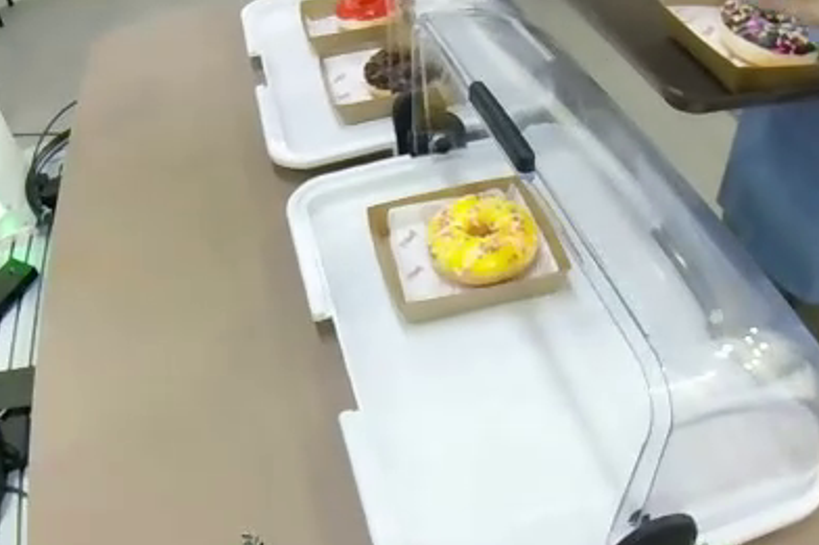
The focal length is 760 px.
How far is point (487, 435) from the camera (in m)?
0.536
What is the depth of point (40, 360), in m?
0.623
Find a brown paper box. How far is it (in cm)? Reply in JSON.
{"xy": [475, 299], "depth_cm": 60.5}
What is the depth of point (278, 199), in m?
0.736
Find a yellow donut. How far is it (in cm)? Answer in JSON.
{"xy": [479, 237], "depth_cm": 62.9}
